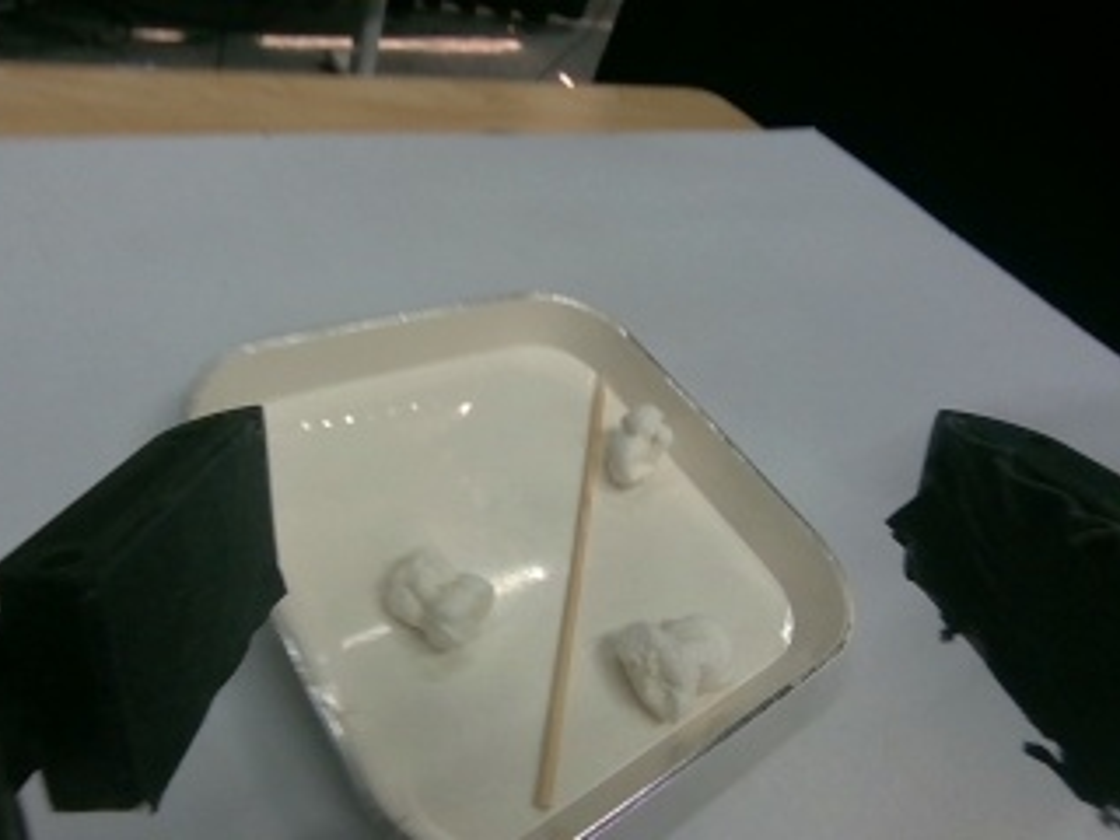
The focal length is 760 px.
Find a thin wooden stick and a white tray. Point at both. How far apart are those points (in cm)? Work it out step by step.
Thin wooden stick: pixel (596, 411), depth ≈ 26.1 cm
White tray: pixel (425, 407), depth ≈ 24.0 cm
Difference across the image ≈ 5.6 cm
Depth difference = 26.1 - 24.0 = 2.1 cm
Distance = sqrt(difference across the image^2 + depth difference^2) = sqrt(5.6^2 + 2.1^2) = 6.0 cm
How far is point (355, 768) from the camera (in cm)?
14.9
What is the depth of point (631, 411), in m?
0.24
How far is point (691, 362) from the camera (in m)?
0.30
